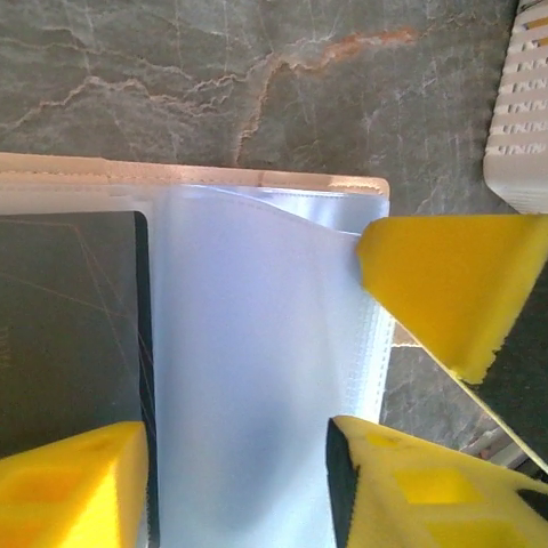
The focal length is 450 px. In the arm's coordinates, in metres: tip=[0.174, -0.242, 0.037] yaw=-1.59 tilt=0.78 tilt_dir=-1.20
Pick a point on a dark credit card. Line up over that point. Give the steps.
Dark credit card: pixel (7, 343)
Spot straight below the gripper: (188, 413)
Gap right in the image ≈ -0.034 m
Gap up in the image ≈ 0.023 m
Image right, in the arm's axes = (cos(yaw), sin(yaw)) = (cos(-1.59), sin(-1.59)) = (-0.019, -1.000)
Image up, in the arm's axes = (-sin(yaw), cos(yaw)) = (1.000, -0.019)
Move = gap right × image right + gap up × image up = -0.034 × (-0.019, -1.000) + 0.023 × (1.000, -0.019) = (0.024, 0.034) m
New position = tip + move = (0.174, -0.242) + (0.024, 0.034) = (0.198, -0.208) m
Length of the move = √(0.024² + 0.034²) = 0.042 m
Lined up already (within 0.02 m)? 0.042 ≥ 0.02, so no
